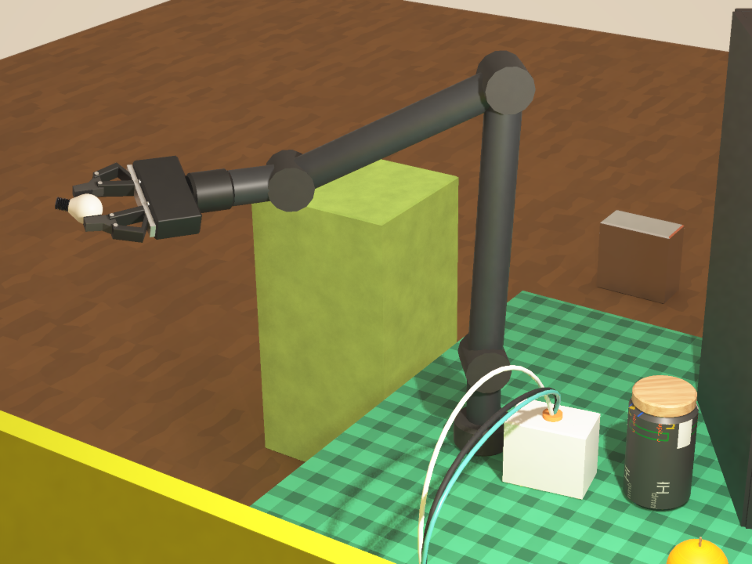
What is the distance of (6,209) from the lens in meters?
4.806

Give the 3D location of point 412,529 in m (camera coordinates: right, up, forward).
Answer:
(0.039, -0.264, 1.561)

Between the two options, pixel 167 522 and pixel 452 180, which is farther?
pixel 452 180

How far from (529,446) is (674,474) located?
158mm

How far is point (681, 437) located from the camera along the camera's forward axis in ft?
5.059

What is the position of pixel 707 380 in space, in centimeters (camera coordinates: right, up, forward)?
(39.0, -11.6, 172.9)

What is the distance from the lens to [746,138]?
152.1 centimetres

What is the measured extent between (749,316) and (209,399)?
232.7 centimetres

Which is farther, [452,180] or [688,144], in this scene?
[688,144]

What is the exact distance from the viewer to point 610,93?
18.913 feet

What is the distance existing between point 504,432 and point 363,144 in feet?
1.148

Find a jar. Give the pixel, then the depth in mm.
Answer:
(660,442), 1542 mm

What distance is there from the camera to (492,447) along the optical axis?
167.9cm

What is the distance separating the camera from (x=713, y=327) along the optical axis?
5.564 feet

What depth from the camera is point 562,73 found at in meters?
6.005

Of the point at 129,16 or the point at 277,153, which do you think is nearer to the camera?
the point at 277,153

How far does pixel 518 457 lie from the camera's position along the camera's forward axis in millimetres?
1616

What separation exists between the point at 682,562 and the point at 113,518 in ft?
2.071
